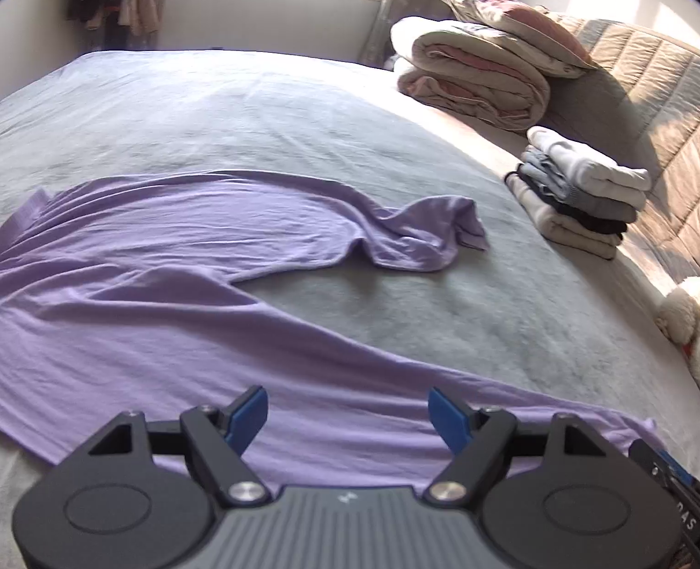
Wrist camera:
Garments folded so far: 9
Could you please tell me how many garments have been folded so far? So far, 9 garments have been folded.
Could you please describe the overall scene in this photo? A purple long-sleeved garment is spread out on a large grey bed, with a black gripper with blue tips in the foreground. A stack of folded clothes sits to the right, and rolled-up bedding with a pillow on top lies further back. Sunlight falls across the far right side, near a quilted headboard.
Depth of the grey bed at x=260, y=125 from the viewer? 19.9 inches
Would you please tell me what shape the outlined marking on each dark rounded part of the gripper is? The marking on each part is an oval.
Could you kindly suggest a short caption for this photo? A gripper poised over a purple garment laid out on a grey bed.
